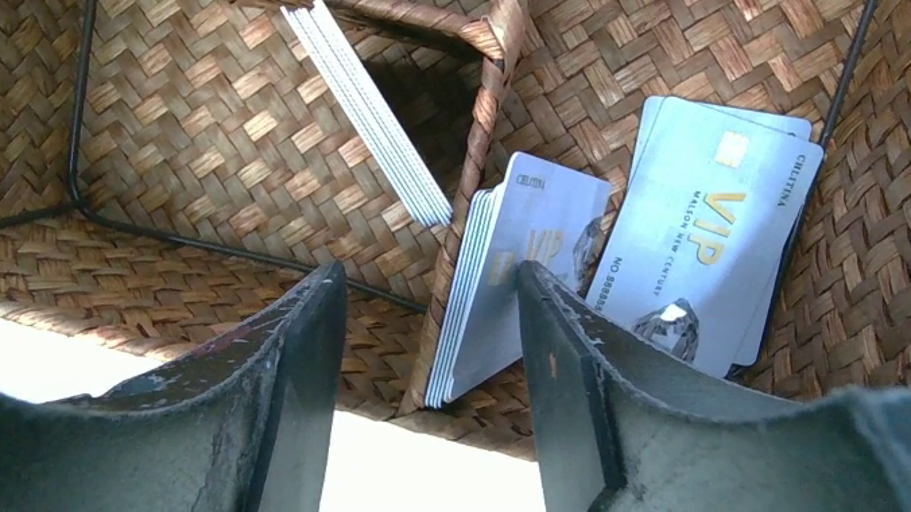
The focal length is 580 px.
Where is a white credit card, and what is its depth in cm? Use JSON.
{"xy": [723, 169], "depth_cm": 19.7}
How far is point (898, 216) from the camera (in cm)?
15.1
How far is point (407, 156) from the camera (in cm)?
12.5
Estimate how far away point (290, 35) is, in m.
0.207
